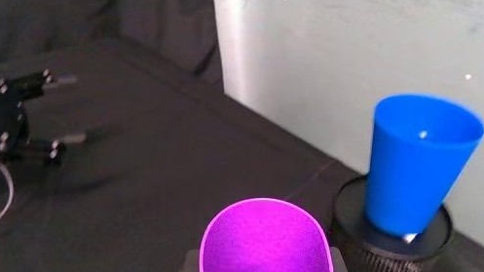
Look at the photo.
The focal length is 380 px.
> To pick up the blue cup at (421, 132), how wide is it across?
5.6 cm
